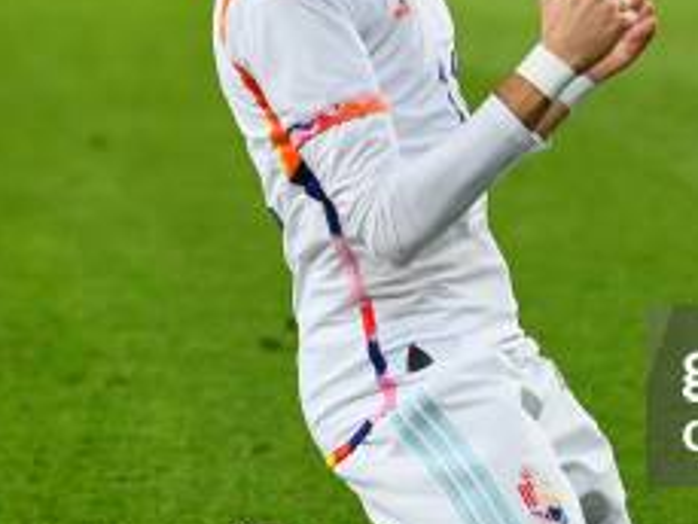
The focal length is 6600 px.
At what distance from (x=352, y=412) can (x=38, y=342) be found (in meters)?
8.71

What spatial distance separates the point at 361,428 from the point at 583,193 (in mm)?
16120

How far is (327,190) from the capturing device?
11401 millimetres

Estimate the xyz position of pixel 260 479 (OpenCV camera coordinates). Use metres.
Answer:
(-0.22, 0.54, 16.26)

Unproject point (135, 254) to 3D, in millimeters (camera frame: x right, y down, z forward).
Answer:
(-780, -28, 24131)

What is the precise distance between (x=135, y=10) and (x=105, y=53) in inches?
289

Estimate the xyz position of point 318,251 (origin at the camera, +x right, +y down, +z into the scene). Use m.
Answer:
(-0.05, -0.02, 11.70)

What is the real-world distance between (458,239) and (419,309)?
0.19m

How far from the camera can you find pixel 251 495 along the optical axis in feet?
52.2

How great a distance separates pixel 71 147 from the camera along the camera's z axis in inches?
1219

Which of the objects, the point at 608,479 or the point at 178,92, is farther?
the point at 178,92

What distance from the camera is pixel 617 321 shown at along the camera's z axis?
21.1m

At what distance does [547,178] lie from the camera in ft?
94.7

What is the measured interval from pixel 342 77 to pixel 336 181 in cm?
18

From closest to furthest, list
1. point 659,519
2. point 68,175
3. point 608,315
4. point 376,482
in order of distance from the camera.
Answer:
point 376,482 → point 659,519 → point 608,315 → point 68,175

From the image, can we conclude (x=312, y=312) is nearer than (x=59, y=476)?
Yes

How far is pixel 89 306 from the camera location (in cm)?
2179

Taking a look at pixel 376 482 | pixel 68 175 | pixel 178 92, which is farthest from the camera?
pixel 178 92

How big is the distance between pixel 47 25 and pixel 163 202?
1805cm

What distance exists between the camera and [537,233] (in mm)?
25179

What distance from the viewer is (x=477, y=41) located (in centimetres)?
4232

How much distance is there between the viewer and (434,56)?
1186 cm

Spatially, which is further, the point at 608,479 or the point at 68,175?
the point at 68,175
